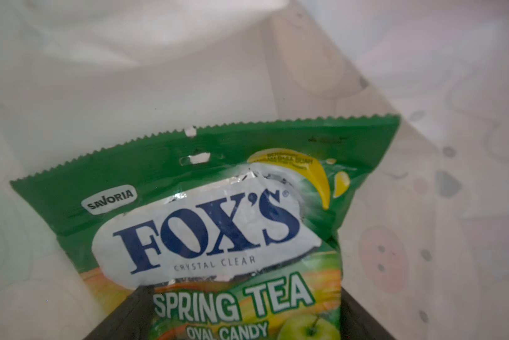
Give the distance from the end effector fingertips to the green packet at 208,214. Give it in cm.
4.1cm.
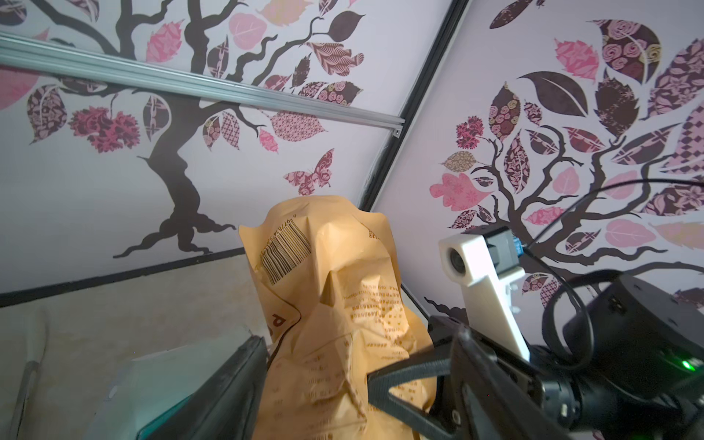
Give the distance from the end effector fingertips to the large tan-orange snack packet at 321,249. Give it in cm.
10.2cm.
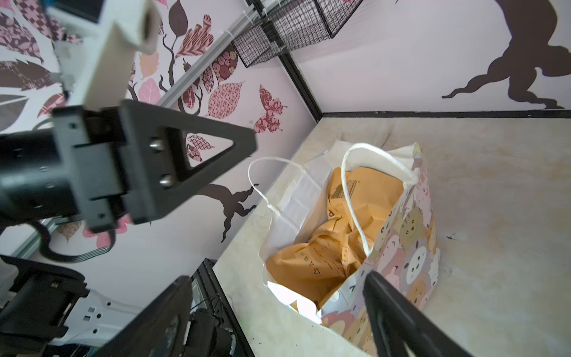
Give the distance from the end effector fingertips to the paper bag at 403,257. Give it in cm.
20.5cm.
